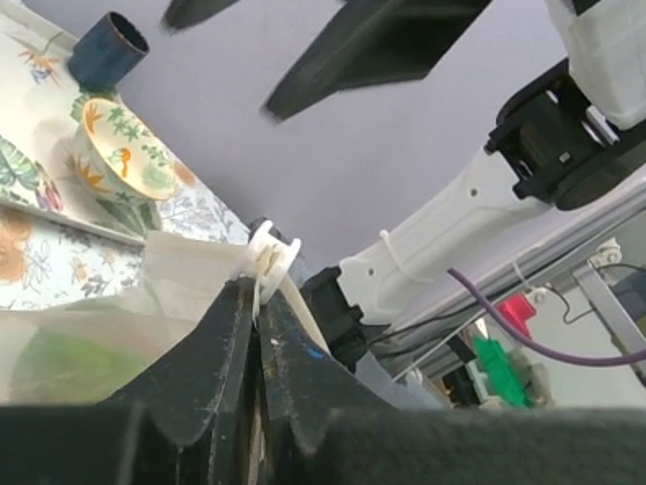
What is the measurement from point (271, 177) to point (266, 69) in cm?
15.5

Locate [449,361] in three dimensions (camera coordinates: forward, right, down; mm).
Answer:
(1196, 227, 215)

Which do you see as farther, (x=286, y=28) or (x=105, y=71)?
(x=286, y=28)

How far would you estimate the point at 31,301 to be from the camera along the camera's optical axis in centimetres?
47.1

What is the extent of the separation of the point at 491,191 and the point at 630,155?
101 millimetres

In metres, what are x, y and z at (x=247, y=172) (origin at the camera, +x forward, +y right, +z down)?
(0.892, -0.107, -0.099)

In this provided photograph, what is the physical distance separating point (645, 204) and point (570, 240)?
0.10 m

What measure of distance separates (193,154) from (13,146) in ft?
1.11

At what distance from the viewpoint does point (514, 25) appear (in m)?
0.79

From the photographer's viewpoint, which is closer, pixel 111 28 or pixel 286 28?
pixel 111 28

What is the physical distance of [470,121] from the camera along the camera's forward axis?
84.8 centimetres

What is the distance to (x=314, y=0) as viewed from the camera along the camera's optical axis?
30.73 inches

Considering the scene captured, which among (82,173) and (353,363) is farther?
(353,363)

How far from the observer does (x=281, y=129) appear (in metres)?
0.86

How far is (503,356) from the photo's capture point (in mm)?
2736

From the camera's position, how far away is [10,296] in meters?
0.46

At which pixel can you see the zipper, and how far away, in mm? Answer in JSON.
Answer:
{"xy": [274, 255], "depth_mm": 134}

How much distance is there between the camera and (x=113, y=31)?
68.3 centimetres
